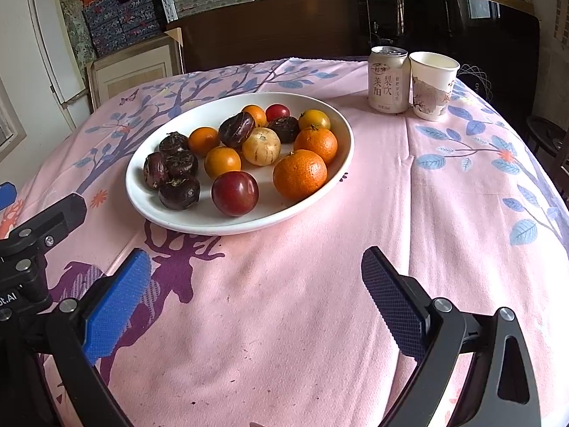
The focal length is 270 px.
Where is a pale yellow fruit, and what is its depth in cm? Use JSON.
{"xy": [261, 146], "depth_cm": 26.7}
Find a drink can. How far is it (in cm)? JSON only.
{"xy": [388, 79], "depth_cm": 30.9}
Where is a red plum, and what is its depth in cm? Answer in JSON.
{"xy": [235, 193], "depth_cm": 21.6}
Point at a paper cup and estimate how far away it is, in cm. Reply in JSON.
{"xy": [432, 85], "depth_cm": 27.2}
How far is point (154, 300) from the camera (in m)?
0.19
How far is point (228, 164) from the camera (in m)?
0.26
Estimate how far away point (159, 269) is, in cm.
21.5
